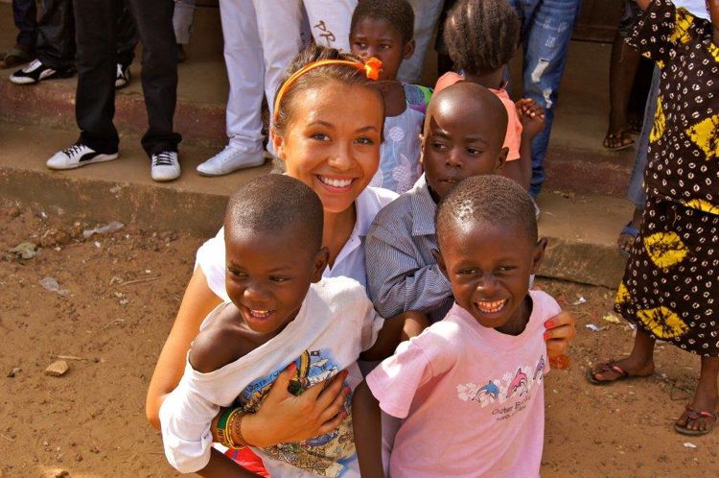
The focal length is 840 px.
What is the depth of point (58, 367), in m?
3.613
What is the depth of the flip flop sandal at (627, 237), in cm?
428.1
